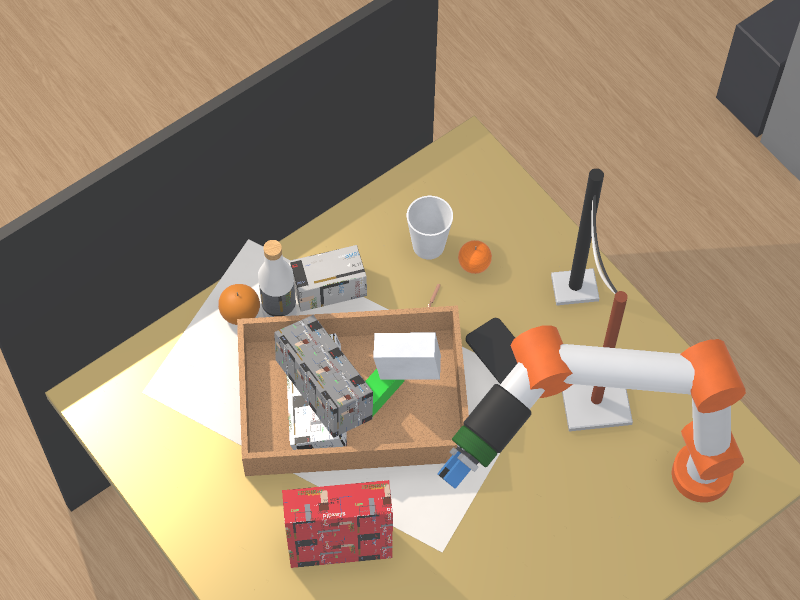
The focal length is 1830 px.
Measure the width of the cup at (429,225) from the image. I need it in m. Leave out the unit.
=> 0.07
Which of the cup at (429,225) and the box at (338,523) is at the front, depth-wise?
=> box
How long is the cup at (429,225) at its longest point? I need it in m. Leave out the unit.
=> 0.11
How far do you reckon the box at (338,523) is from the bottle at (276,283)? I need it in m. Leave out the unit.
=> 0.46
